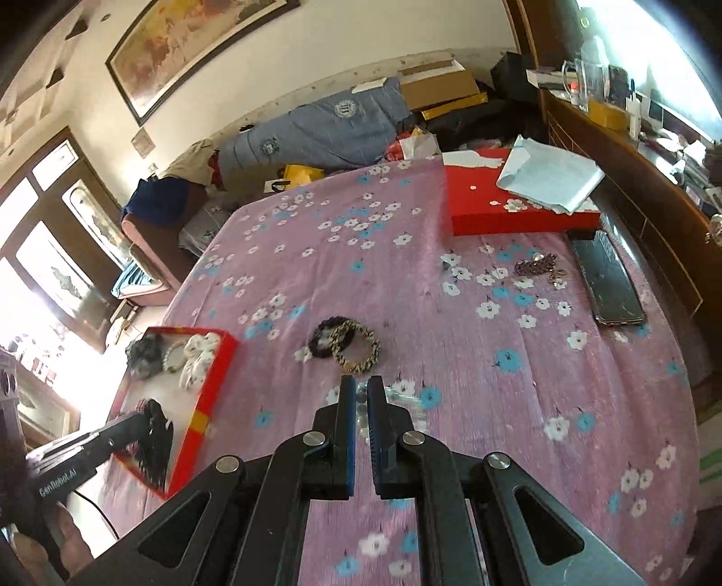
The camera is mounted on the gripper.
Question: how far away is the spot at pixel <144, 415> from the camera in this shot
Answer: Maybe 151 mm.

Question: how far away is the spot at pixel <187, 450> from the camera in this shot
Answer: Maybe 271 mm.

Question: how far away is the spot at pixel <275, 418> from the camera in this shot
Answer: Maybe 289 mm.

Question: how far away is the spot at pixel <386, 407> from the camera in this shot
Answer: Maybe 95 mm.

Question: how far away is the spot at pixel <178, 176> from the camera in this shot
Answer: Maybe 1493 mm.

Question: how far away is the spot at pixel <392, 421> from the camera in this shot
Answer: Maybe 90 mm.

